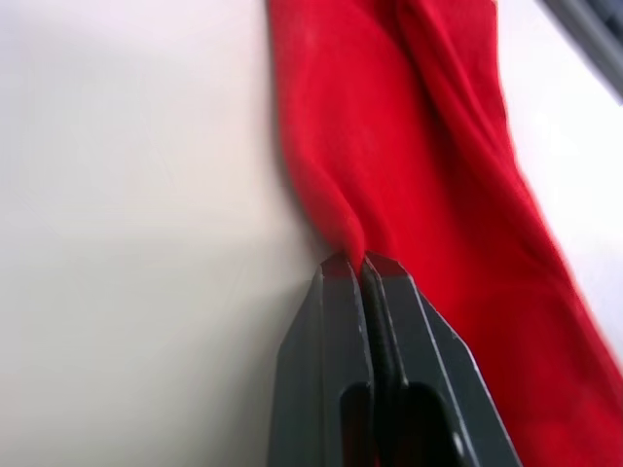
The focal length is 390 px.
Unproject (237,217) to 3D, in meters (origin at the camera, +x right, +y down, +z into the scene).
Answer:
(-0.018, -0.004, 0.093)

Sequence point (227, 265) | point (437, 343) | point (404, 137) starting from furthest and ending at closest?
point (404, 137) > point (227, 265) > point (437, 343)

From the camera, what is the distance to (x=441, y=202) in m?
0.128

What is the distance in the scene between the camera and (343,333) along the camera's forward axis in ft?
0.203

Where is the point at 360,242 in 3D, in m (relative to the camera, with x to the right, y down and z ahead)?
(0.012, 0.002, 0.090)

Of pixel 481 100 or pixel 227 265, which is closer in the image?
pixel 227 265

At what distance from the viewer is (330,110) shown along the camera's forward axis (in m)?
0.112

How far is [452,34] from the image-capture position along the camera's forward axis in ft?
0.539

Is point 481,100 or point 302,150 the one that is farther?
point 481,100

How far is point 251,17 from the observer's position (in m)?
0.123

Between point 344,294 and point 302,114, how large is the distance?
5.8cm

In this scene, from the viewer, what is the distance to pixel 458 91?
0.493 feet

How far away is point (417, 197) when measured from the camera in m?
0.122

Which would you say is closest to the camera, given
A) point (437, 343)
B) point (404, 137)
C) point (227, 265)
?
point (437, 343)

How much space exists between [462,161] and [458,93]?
31 millimetres

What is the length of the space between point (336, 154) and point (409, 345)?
60mm

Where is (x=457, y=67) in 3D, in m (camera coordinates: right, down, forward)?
(0.058, -0.067, 0.151)

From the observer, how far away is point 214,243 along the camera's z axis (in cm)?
8.9

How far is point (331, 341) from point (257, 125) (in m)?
0.069

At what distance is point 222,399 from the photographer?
75 millimetres

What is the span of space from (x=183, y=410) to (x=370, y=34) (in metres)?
0.139

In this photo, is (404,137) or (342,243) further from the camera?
(404,137)
